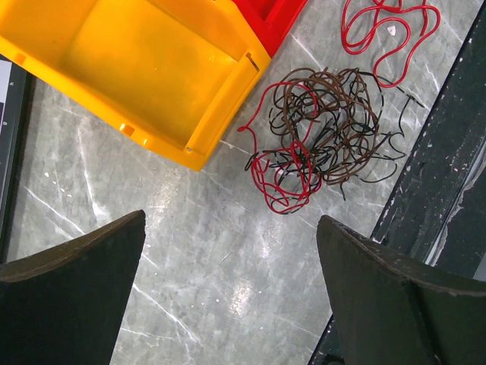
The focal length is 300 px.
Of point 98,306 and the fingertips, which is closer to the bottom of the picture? point 98,306
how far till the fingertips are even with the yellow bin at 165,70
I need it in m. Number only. 0.183
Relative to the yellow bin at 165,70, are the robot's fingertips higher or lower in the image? lower
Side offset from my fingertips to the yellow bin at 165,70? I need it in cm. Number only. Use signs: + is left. 7.0
